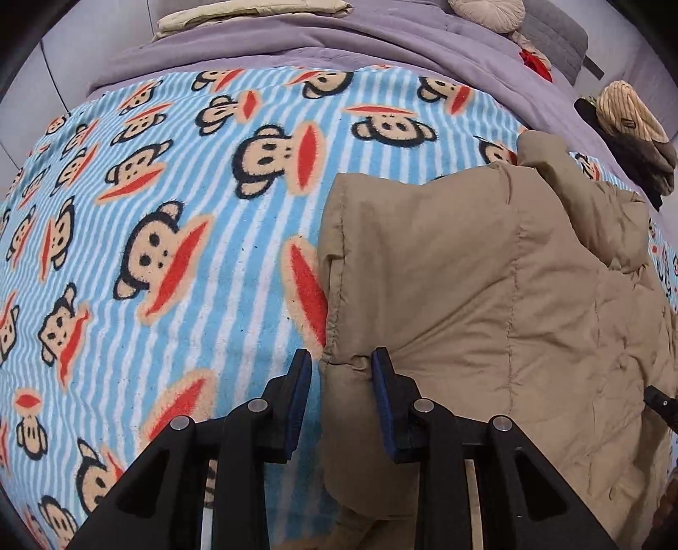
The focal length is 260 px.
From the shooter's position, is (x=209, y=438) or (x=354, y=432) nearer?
(x=209, y=438)

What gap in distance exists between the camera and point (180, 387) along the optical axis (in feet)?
0.37

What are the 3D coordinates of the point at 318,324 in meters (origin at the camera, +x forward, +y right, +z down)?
(0.132, -0.012, 0.018)

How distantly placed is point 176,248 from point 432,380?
0.16 metres

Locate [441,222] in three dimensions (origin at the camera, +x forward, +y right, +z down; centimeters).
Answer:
(12.0, 4.9, -3.3)

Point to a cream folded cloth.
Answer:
(254, 13)

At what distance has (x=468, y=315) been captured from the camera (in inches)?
4.50

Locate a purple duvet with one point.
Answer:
[381,42]

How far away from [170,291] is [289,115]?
0.586ft

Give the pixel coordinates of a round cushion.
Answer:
(487, 13)

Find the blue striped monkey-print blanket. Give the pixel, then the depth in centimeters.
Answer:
[169, 236], 14.2 centimeters

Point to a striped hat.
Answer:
(626, 126)

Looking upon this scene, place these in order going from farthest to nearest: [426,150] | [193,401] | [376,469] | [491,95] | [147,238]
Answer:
[491,95] → [426,150] → [147,238] → [193,401] → [376,469]

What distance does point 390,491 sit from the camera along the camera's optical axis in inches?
3.27

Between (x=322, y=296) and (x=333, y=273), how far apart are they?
0.088 feet

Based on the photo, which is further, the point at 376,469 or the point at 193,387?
the point at 193,387

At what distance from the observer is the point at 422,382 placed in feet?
0.35

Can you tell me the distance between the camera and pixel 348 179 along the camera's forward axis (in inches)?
5.05

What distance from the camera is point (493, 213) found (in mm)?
126

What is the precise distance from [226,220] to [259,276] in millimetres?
48

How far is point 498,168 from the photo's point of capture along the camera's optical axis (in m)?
0.15

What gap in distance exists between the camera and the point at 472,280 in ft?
0.38

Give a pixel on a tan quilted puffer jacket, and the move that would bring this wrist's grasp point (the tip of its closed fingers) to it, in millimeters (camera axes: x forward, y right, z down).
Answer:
[487, 288], offset (-14, 73, -35)
